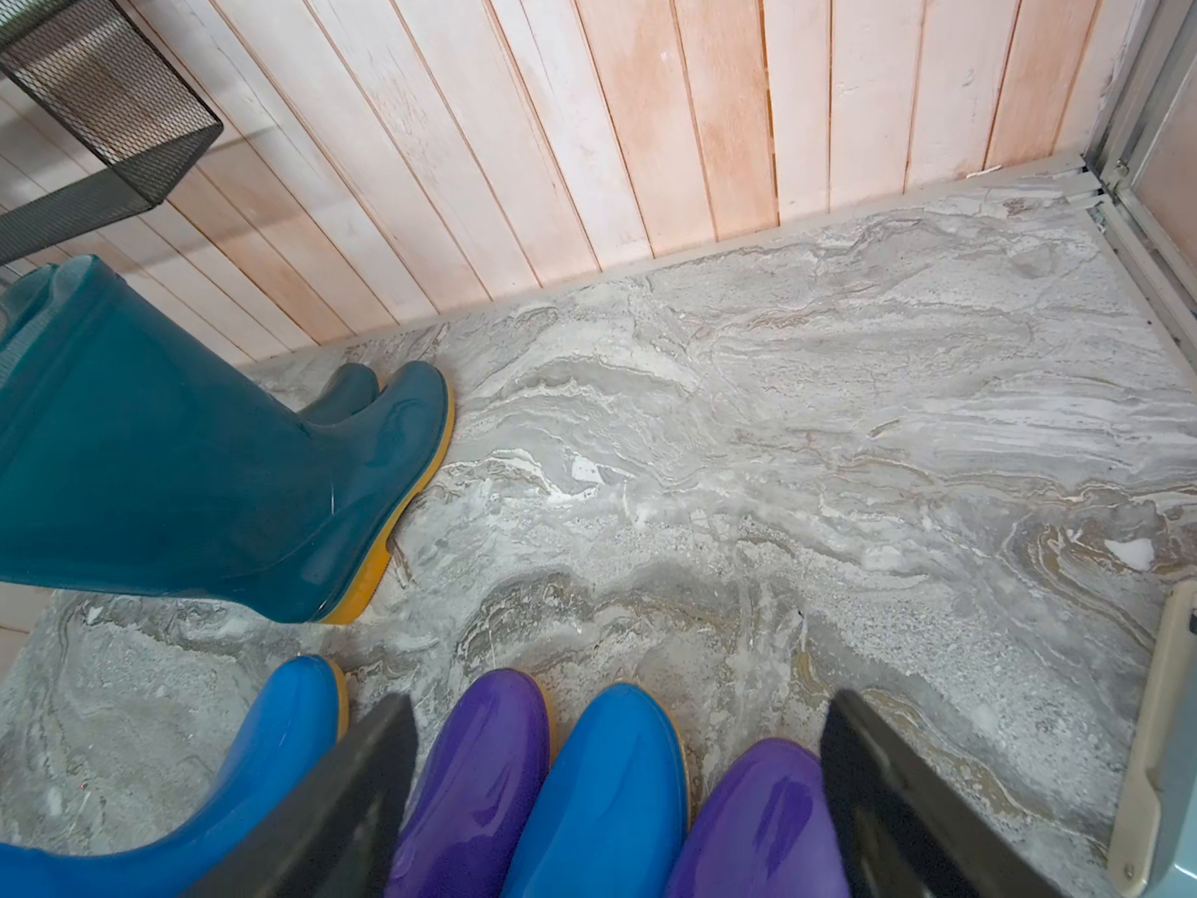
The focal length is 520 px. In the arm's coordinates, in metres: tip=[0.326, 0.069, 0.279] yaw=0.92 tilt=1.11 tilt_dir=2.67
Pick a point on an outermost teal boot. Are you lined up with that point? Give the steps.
Outermost teal boot: pixel (106, 465)
Going straight down, the gripper lands at: (774, 789)
Offset right in the image ≈ -0.324 m
Offset up in the image ≈ 0.137 m
Image right, in the arm's axes = (cos(yaw), sin(yaw)) = (cos(0.92), sin(0.92)) = (0.606, 0.796)
Image up, in the arm's axes = (-sin(yaw), cos(yaw)) = (-0.796, 0.606)
Move = offset right × image right + offset up × image up = -0.324 × (0.606, 0.796) + 0.137 × (-0.796, 0.606) = (-0.305, -0.175) m
Target = tip + move = (0.326, 0.069) + (-0.305, -0.175) = (0.021, -0.106) m
Length of the move = √((-0.305)² + (-0.175)²) = 0.352 m
Lined up (within 0.02 m)? 0.352 ≥ 0.02, so no
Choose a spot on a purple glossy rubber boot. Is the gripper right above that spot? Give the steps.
Purple glossy rubber boot: pixel (489, 757)
Going straight down, the gripper lands at: (774, 789)
Offset right in the image ≈ -0.163 m
Offset up in the image ≈ 0.016 m
Image right, in the arm's axes = (cos(yaw), sin(yaw)) = (cos(0.92), sin(0.92)) = (0.606, 0.796)
Image up, in the arm's axes = (-sin(yaw), cos(yaw)) = (-0.796, 0.606)
Move = offset right × image right + offset up × image up = -0.163 × (0.606, 0.796) + 0.016 × (-0.796, 0.606) = (-0.112, -0.120) m
Target = tip + move = (0.326, 0.069) + (-0.112, -0.120) = (0.214, -0.051) m
Length of the move = √((-0.112)² + (-0.120)²) = 0.164 m
Lined up (within 0.02 m)? 0.164 ≥ 0.02, so no
